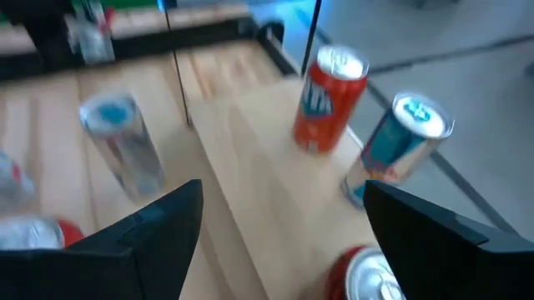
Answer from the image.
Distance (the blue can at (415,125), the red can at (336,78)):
8.9 centimeters
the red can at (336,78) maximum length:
12.9 centimeters
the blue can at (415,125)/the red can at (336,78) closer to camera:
The blue can
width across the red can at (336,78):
5.8 centimeters
